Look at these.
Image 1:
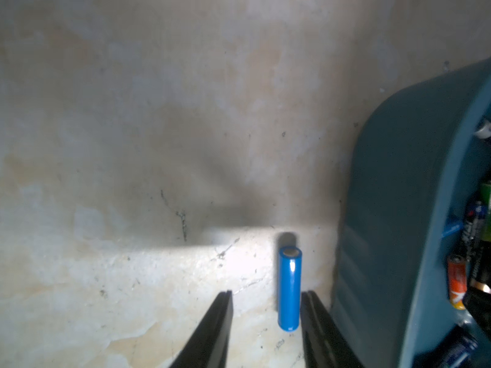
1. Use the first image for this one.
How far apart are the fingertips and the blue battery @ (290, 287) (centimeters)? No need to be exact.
3 centimetres.
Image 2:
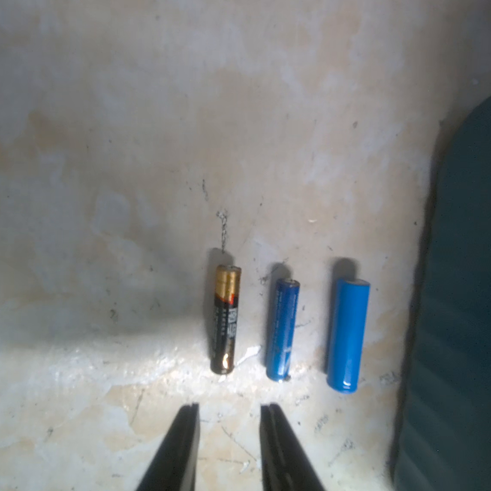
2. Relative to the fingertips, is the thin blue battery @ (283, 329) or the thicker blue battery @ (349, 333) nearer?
The thin blue battery.
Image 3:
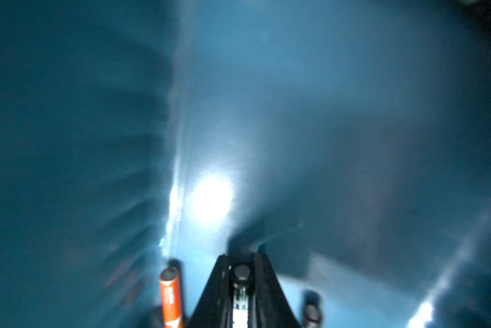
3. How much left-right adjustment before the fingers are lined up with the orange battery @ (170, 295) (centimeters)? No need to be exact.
Left by 4 centimetres.
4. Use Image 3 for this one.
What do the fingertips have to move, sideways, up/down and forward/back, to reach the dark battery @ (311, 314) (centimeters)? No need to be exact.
Right by 3 centimetres, down by 2 centimetres and back by 1 centimetre.
